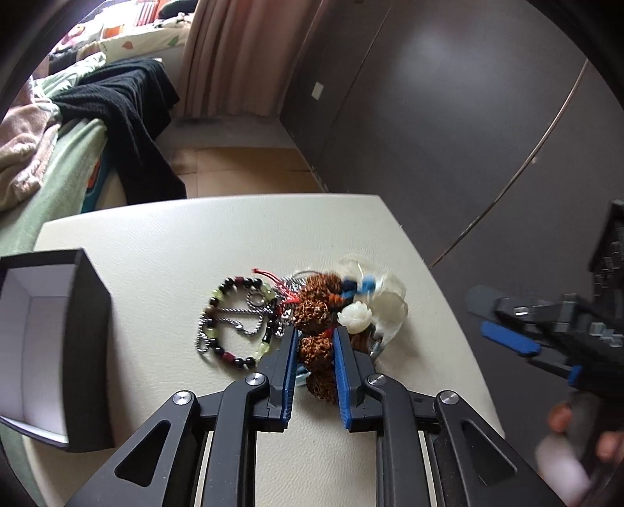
Which is at less depth: the dark wall @ [449, 117] or the white table @ [164, 250]?
A. the white table B. the dark wall
A.

From this vantage point, how far off is the surface at [271, 421]?
A. 4.1 inches B. 9.9 inches C. 2.6 inches D. 6.4 inches
C.

quick check: the surface at [295, 93] or the surface at [384, 308] closer to cam?
A. the surface at [384, 308] B. the surface at [295, 93]
A.

